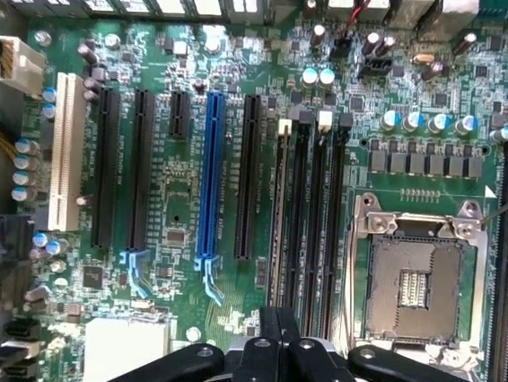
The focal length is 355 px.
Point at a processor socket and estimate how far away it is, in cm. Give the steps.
Position in the image: (415, 284)
Endpoints: (344, 271), (484, 281)
Size in the image = √((484 − 344)² + (281 − 271)²) = 140 px
True size ≈ 7.8 cm
Depth = focal length × true size / size in the image = 355 × 7.8 / 140 = 19.8 cm
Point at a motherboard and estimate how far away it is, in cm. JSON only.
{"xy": [174, 191], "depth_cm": 20.3}
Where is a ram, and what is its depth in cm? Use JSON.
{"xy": [280, 215], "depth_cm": 19.8}
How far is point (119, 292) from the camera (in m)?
0.206
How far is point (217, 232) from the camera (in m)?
0.202
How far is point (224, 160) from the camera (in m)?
0.201
